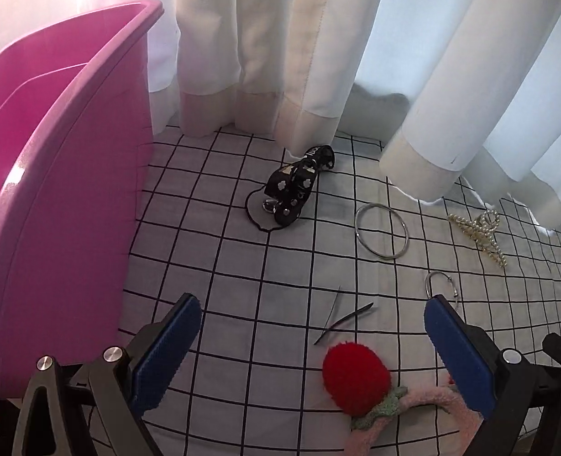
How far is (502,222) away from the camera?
1.153 feet

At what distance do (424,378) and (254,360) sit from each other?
0.171 meters

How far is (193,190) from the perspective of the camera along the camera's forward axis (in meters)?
0.310

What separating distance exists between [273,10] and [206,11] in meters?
0.068

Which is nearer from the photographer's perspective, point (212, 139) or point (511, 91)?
point (511, 91)

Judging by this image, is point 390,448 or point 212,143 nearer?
point 390,448

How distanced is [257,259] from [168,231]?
0.328 ft

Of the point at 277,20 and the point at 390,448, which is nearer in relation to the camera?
the point at 390,448

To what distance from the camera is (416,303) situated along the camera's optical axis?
0.890ft

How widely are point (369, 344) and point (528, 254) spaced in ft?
1.098

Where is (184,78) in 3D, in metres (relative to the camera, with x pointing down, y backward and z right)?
(-0.172, -0.283, -0.118)

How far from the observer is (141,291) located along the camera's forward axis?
0.244 meters

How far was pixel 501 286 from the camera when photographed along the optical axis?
0.291 m

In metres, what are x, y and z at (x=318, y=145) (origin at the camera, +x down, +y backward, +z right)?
(-0.102, -0.337, 0.046)

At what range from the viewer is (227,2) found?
8.20 inches

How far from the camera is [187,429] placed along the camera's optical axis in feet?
0.609

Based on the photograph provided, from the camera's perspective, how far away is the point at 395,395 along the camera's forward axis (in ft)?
0.637

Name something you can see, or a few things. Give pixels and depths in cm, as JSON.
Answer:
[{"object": "tabletop", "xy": [240, 277], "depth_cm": 26.6}]
